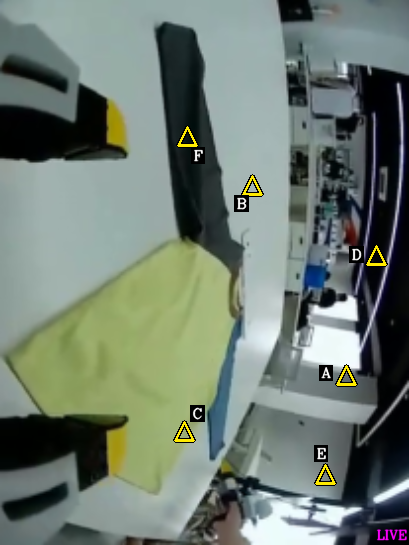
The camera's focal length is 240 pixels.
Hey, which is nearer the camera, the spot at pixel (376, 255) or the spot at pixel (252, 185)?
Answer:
spot at pixel (252, 185)
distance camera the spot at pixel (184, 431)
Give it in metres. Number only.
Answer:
0.37
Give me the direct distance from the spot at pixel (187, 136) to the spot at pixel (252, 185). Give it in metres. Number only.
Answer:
0.29
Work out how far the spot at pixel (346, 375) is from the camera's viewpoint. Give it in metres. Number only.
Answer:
3.69
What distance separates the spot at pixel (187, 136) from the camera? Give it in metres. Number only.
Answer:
0.27
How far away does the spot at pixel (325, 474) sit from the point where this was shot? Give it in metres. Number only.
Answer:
2.90
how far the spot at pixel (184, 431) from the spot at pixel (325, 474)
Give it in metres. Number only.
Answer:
4.90
